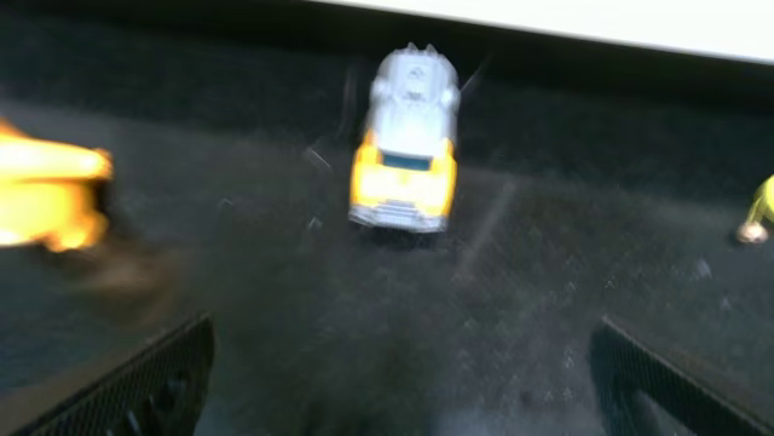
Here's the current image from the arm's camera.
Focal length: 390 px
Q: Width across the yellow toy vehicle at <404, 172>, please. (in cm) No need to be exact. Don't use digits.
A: Five centimetres.
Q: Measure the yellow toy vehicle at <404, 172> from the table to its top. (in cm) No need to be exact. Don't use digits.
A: Seven centimetres.
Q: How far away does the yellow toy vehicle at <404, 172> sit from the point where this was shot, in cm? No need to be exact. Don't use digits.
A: Twenty-three centimetres.
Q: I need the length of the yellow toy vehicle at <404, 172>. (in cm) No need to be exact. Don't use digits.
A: Eleven centimetres.
